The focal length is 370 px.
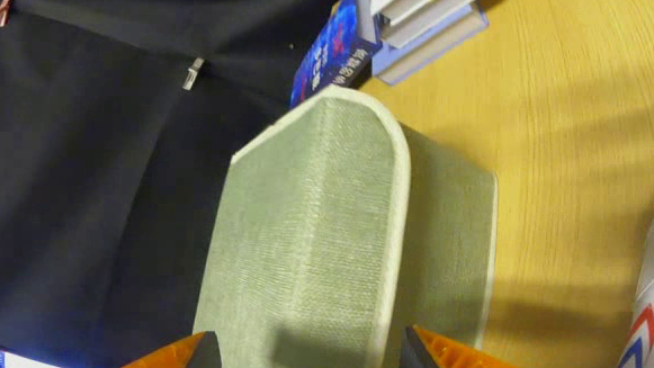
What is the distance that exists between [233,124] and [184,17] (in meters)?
0.42

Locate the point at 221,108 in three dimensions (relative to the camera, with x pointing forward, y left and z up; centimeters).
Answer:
(106.3, 31.7, 26.3)

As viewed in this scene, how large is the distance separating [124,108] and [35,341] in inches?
33.66

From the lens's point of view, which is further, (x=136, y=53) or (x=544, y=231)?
(x=136, y=53)

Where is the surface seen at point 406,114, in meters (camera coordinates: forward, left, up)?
(0.436, -0.098, 0.098)

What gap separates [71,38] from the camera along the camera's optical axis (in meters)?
0.93

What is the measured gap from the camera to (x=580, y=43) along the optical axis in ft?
0.78

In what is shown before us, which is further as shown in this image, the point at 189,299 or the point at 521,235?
the point at 189,299

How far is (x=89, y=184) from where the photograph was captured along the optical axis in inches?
35.06

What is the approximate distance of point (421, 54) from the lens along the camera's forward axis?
1.338ft

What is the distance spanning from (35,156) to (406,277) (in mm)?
1107

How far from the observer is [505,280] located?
0.836 feet

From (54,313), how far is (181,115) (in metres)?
0.78

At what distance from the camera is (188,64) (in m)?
1.05

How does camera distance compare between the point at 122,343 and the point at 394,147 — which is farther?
the point at 122,343

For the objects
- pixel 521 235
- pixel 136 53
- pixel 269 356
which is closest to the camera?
pixel 269 356

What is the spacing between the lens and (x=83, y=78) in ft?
3.05

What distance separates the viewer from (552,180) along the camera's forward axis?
24.6 centimetres

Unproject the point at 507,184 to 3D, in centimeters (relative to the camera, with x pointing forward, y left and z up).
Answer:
(28.3, -15.1, 0.1)

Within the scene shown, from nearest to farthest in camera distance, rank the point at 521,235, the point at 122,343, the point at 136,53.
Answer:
the point at 521,235
the point at 122,343
the point at 136,53

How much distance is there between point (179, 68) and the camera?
1.04m

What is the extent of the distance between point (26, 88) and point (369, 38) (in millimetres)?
1094

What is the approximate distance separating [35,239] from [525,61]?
1167 mm
